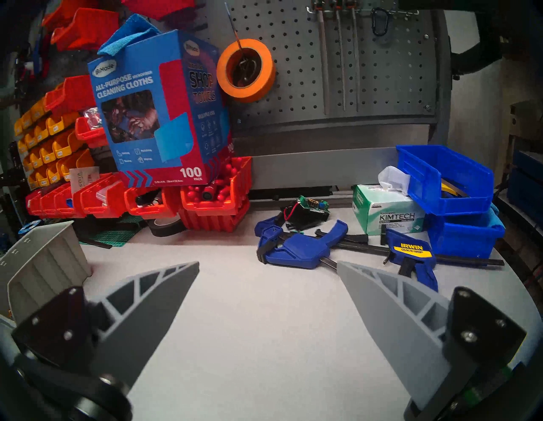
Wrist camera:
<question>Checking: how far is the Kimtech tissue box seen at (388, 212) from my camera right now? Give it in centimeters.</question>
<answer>38.3 cm.</answer>
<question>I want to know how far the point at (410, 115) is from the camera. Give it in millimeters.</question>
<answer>406 mm.</answer>
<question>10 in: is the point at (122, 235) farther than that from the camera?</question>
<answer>Yes.</answer>
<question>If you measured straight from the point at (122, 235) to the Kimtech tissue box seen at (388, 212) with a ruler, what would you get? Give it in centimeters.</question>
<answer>65.7 cm.</answer>
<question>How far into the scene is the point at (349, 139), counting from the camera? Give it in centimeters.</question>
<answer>46.0 cm.</answer>
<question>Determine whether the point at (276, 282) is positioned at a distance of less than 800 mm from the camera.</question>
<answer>Yes.</answer>
